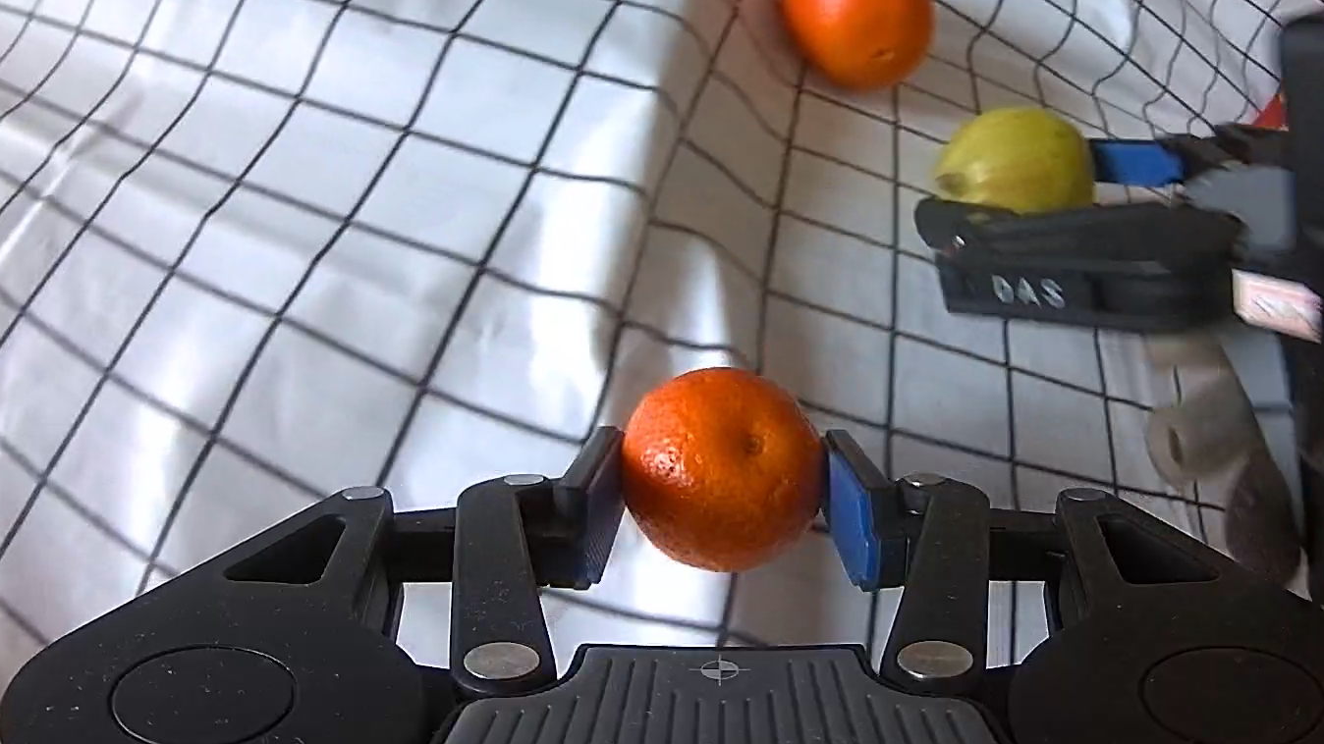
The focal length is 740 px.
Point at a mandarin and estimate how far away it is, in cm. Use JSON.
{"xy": [720, 468], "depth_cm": 12.5}
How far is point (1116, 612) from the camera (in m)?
0.063
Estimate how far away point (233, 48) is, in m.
0.226
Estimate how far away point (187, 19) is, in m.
0.225
